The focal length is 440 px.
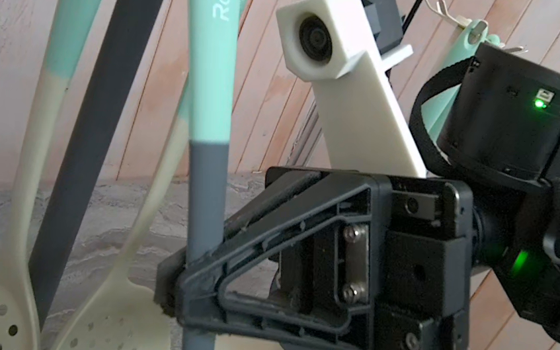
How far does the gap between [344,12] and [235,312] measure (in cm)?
10.4

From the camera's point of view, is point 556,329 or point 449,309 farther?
point 556,329

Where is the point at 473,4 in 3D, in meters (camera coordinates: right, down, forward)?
(0.359, -0.295, 0.772)

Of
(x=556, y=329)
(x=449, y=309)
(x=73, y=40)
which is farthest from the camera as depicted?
(x=556, y=329)

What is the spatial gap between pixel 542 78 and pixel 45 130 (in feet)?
0.744

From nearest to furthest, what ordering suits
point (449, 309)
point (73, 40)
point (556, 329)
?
point (449, 309)
point (73, 40)
point (556, 329)

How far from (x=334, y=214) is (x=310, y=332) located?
1.57 inches

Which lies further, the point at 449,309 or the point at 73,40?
the point at 73,40

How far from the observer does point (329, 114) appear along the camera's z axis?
0.187 metres

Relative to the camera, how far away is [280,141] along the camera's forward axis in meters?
0.944

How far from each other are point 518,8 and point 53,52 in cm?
77.3

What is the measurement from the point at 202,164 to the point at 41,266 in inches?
6.58

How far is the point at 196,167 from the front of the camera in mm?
144

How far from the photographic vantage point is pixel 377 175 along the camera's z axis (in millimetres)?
168

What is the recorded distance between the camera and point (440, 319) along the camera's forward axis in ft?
0.531

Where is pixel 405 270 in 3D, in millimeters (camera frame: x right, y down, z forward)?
(47, 33, 164)

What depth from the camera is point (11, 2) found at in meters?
0.490

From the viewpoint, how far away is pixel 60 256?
0.263 meters

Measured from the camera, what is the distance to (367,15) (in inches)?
6.54

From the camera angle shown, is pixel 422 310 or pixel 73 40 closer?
pixel 422 310

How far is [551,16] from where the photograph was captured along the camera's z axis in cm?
69.3

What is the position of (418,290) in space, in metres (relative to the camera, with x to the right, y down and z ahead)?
(0.051, 0.039, 0.162)

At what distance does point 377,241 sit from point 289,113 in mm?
763
